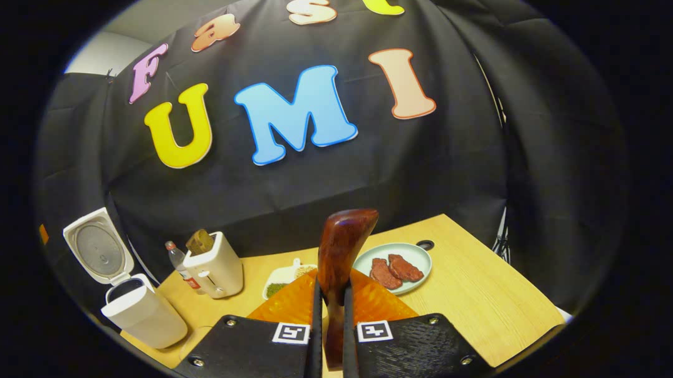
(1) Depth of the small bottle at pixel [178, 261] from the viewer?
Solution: 42.3 cm.
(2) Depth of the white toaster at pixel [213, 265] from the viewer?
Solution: 43.1 cm.
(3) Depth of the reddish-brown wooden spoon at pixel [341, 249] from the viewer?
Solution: 9.7 cm.
